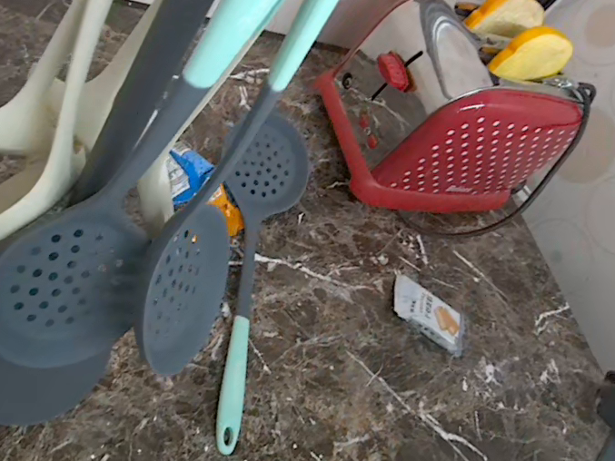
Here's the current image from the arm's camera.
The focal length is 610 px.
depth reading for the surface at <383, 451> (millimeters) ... 590
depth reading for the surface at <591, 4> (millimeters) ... 913
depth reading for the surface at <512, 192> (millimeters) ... 886
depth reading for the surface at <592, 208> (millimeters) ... 919
